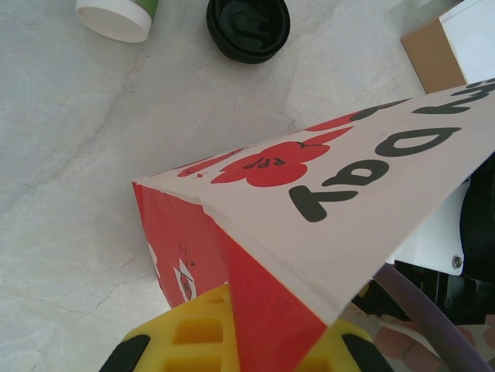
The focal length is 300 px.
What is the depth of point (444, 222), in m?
0.139
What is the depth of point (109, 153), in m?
0.295
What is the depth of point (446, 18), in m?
0.407
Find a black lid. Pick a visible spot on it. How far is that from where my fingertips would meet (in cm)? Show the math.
Where the fingertips would meet: pixel (245, 302), depth ≈ 9.3 cm
Black lid: pixel (250, 30), depth ≈ 33.2 cm
Forward = object depth - fingertip depth = 33.2 - 9.3 = 23.9 cm
Right of the fingertips ≈ 0.7 cm
Down from the fingertips ≈ -20.7 cm
Straight-line distance = √(forward² + right² + down²) = √(23.9² + 0.7² + (-20.7)²) = 31.6 cm
